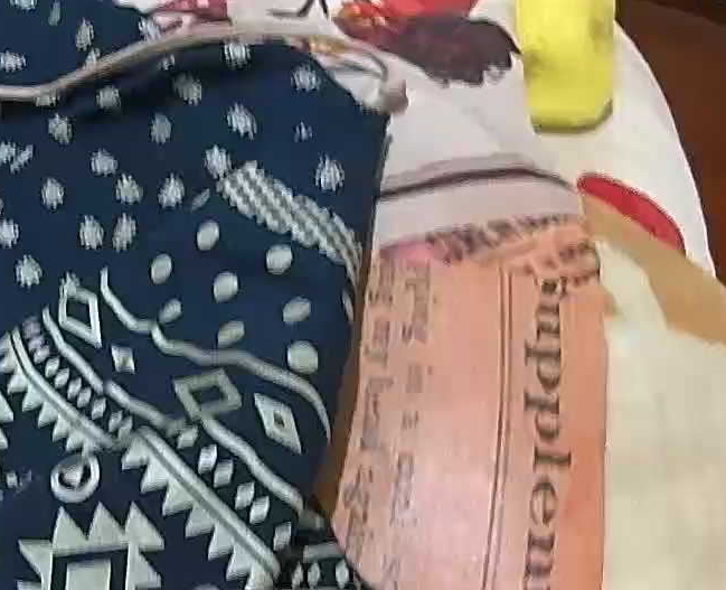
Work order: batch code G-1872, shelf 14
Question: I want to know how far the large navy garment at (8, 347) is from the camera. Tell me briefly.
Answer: 19.8 cm or so.

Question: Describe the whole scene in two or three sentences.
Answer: A navy fabric item with white dots, diamonds and zigzag patterns lies on the left, with a pale cord or trim along its upper part. Beneath and beside it is a colourful printed fabric with an orange panel of dark lettering. A bright yellow object sits near the top right, and a dark brown surface shows at the right edge.

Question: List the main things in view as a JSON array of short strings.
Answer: ["navy fabric with white patterns", "printed fabric with lettering", "yellow object"]

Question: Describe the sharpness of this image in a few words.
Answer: Soft and slightly blurry

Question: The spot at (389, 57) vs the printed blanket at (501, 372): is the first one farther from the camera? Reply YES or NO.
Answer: YES.

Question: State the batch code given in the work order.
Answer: G-1872

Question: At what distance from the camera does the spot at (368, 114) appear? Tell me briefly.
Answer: Somewhere near 24.0 cm.

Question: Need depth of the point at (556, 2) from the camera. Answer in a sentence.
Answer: It's roughly 37.7 cm from the lens.

